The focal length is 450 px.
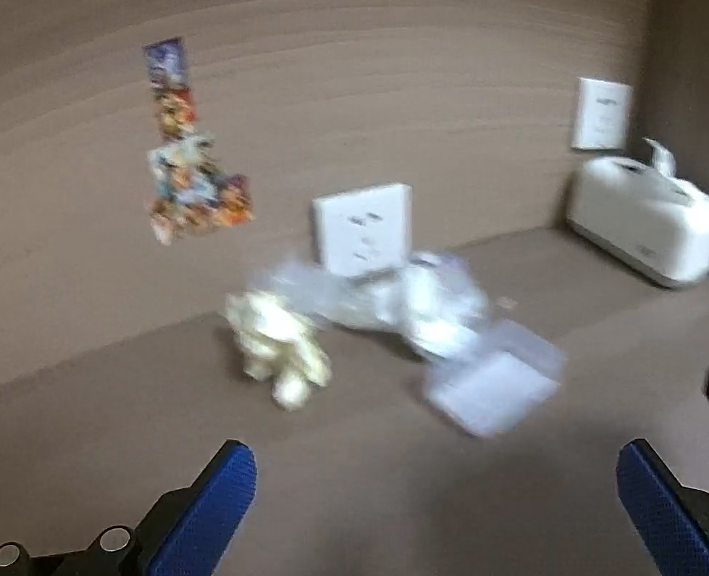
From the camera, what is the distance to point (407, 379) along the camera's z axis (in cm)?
31.1

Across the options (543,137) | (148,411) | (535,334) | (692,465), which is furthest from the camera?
(543,137)

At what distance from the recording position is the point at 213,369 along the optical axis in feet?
1.11

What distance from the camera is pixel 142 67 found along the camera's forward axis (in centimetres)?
27.1

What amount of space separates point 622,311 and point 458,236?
18.4 centimetres

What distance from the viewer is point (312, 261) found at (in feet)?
1.34

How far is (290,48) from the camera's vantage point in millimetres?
304

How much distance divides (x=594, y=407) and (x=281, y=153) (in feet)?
1.00

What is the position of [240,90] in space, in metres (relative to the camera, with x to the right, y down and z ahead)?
(-0.090, -0.149, 0.309)

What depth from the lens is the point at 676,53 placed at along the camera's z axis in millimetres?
360

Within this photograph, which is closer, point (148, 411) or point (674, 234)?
point (148, 411)

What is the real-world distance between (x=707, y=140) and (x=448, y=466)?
1.458ft

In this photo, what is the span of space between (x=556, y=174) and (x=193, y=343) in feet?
1.36

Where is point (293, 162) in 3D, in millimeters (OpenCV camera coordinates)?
(-52, -102, 355)

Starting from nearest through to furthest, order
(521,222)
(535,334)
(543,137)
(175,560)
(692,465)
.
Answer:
(175,560)
(692,465)
(535,334)
(543,137)
(521,222)

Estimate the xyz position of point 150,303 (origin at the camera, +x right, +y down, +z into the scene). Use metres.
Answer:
(-0.183, 0.011, 0.370)

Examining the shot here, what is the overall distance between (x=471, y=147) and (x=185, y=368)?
32.3 centimetres

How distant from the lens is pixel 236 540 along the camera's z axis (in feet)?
0.71

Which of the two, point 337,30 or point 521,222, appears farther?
point 521,222

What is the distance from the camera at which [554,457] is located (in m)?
0.24

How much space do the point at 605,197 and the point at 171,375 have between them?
0.45 meters

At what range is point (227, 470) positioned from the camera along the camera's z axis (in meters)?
0.10

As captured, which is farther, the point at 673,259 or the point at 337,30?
the point at 673,259
